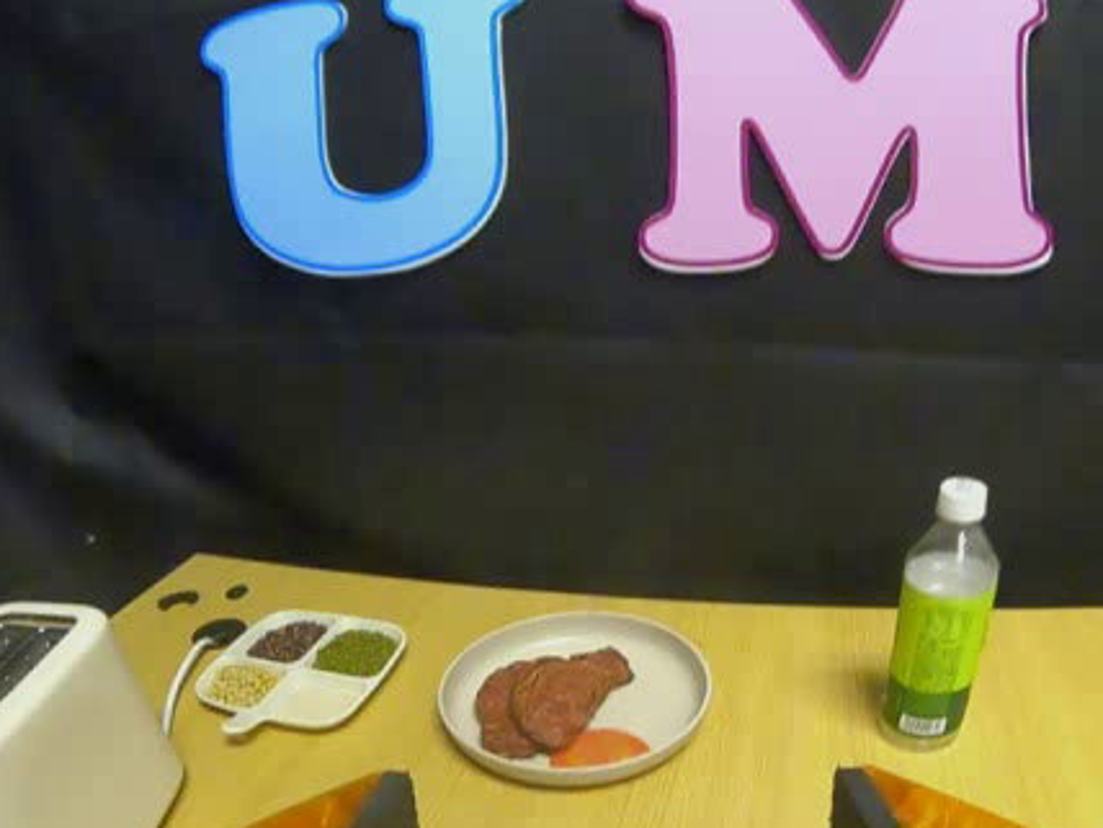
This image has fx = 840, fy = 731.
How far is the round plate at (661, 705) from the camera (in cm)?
63.0
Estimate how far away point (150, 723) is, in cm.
46.2
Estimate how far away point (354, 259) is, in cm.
73.5
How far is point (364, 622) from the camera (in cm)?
70.6
